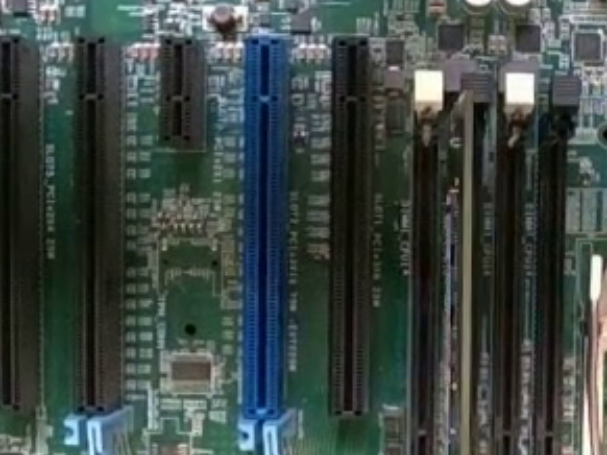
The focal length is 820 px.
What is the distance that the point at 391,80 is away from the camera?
0.667 ft

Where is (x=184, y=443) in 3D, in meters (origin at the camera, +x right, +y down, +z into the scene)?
(-0.029, 0.054, 0.206)

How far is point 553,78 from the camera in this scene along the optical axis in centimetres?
18.2

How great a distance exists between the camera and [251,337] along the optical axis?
0.197 meters

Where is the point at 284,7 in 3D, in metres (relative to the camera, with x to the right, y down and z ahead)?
(-0.004, -0.054, 0.207)

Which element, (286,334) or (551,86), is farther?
(286,334)

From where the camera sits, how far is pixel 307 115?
0.206 m

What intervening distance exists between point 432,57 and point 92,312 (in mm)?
103

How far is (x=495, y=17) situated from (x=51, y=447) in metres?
0.154

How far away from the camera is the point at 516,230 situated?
19.5 cm

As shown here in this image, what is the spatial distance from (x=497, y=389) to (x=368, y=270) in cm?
4.3

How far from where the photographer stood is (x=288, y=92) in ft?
0.668

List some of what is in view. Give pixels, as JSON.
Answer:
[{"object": "ram", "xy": [466, 318]}]

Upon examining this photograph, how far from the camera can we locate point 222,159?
8.18 inches

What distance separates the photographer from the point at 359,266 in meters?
0.198

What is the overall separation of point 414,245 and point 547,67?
0.179 ft

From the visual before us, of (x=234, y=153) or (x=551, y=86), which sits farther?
(x=234, y=153)
